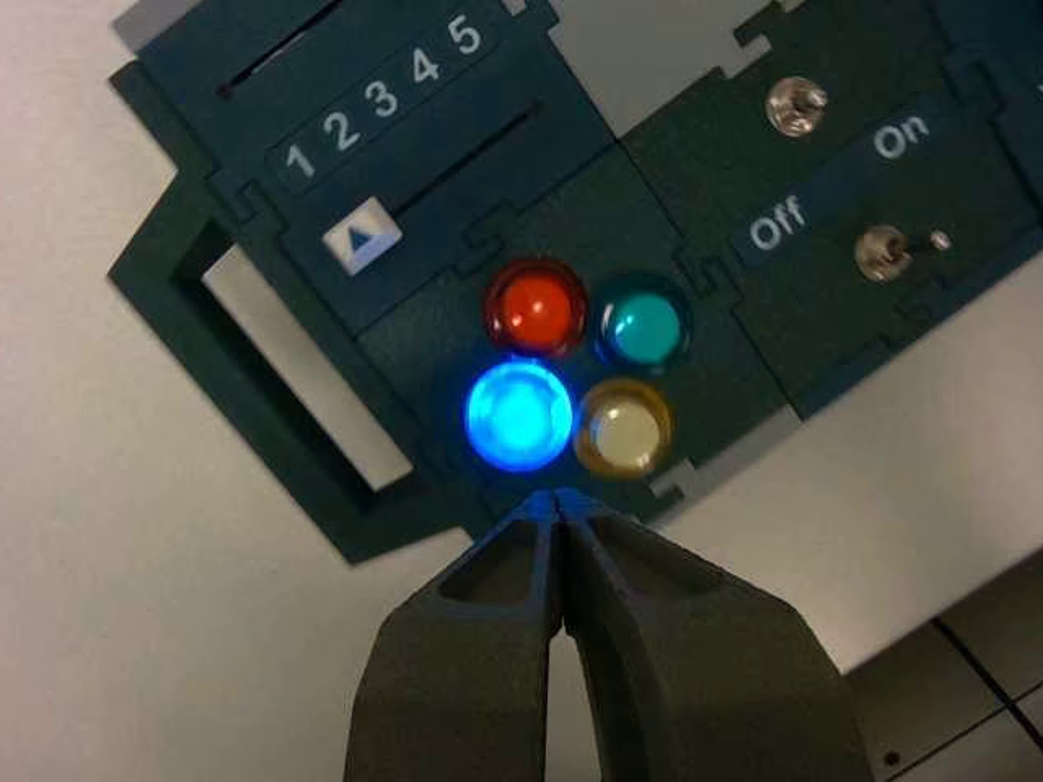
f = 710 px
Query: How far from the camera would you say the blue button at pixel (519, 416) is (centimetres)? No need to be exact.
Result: Approximately 21 centimetres
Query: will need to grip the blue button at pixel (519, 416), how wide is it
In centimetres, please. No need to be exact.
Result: Approximately 3 centimetres
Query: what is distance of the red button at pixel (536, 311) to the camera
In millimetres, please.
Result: Approximately 207 millimetres
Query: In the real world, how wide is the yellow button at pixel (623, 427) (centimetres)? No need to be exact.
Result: Approximately 3 centimetres
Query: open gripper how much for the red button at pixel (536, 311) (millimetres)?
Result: Approximately 31 millimetres
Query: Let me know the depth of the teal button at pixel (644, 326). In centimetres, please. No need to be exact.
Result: Approximately 21 centimetres
